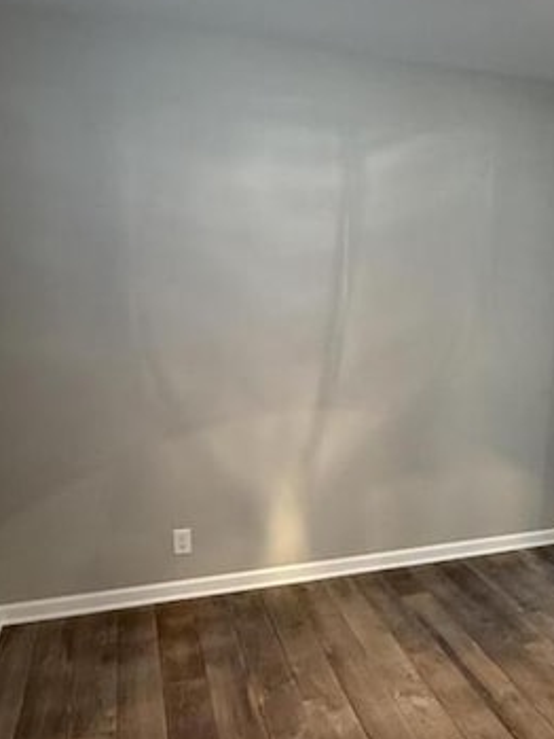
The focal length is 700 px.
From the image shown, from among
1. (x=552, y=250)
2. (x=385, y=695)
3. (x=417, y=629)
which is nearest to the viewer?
(x=385, y=695)

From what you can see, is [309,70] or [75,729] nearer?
[75,729]

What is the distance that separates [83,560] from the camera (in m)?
3.28

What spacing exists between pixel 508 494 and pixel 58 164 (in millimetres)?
2616

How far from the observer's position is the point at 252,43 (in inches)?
124

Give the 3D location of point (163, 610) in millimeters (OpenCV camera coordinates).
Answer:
(-473, 1098, 3250)

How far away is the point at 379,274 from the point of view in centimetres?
334

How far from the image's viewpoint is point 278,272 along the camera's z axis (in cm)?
326

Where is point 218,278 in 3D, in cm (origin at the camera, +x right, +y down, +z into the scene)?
(-21, -38, 323)

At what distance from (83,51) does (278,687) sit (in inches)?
100

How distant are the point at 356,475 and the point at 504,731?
59.3 inches

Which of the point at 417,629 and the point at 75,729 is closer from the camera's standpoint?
the point at 75,729

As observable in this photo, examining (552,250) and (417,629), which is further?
(552,250)

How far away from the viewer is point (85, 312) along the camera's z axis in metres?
3.17

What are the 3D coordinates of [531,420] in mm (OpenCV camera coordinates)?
(1400, 280, 3610)

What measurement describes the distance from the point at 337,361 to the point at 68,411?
1.17 m

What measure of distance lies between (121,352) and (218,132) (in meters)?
1.01

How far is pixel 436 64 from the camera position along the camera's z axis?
3281 millimetres

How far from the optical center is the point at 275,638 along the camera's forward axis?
2922 mm

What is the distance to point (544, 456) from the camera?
144 inches

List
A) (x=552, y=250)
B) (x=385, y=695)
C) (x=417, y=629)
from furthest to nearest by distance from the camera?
(x=552, y=250) → (x=417, y=629) → (x=385, y=695)

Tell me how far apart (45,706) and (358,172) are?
2481 mm

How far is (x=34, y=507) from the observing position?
323 centimetres
